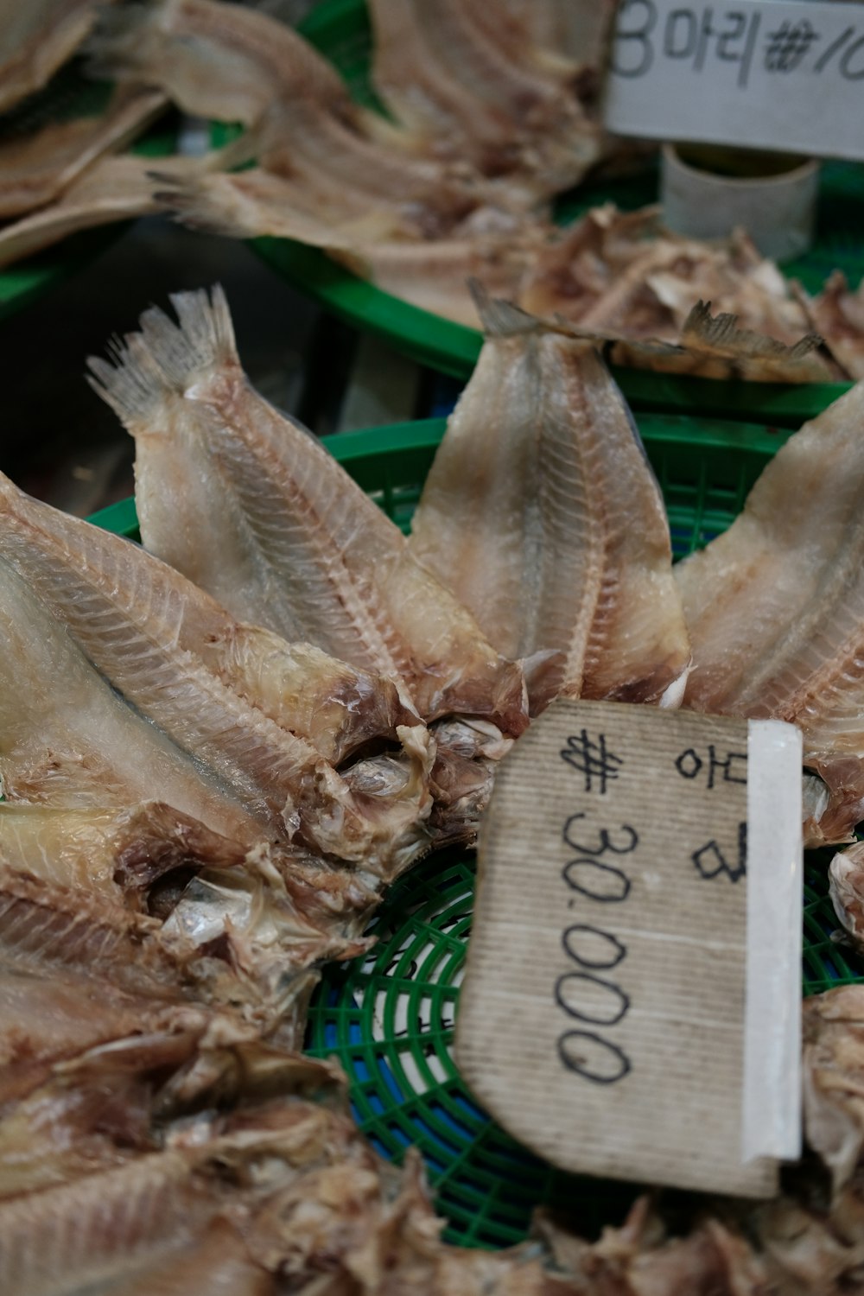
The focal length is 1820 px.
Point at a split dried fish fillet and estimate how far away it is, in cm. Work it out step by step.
Location: (302, 526)
Endpoints: (131, 339), (508, 733)
Apparent size = sqrt((508 - 131)^2 + (733 - 339)^2) = 545 px
Physical size ≈ 22.3 cm
Depth = focal length * physical size / apparent size = 1820 * 22.3 / 545 = 74.5 cm
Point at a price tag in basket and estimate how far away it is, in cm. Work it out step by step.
Location: (643, 946)
Endpoints: (635, 705), (646, 1179)
Apparent size = sqrt((646 - 635)^2 + (1179 - 705)^2) = 474 px
Physical size ≈ 15.6 cm
Depth = focal length * physical size / apparent size = 1820 * 15.6 / 474 = 59.9 cm
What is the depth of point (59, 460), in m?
0.993
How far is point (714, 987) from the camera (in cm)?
59.1
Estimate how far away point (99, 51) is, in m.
0.966
